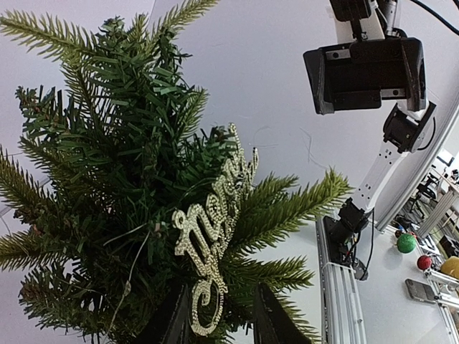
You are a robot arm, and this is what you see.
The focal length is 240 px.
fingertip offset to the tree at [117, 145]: Left 2 inches; up 2 inches; forward 2 inches
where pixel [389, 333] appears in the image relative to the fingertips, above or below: Below
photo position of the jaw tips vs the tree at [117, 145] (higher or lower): Lower
